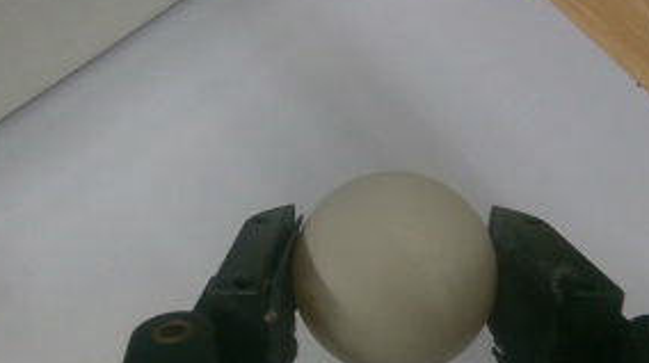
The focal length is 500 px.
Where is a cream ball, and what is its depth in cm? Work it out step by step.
Location: (394, 270)
Edges: (293, 273), (494, 273)
Size in the image = 494 - 293 = 201 px
Real size ≈ 3.8 cm
Distance = focal length × real size / size in the image = 500 × 3.8 / 201 = 9.5 cm
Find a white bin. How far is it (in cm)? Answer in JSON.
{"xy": [19, 46], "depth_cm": 22.9}
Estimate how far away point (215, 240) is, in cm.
26.0
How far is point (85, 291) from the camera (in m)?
0.249
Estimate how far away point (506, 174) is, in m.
0.281
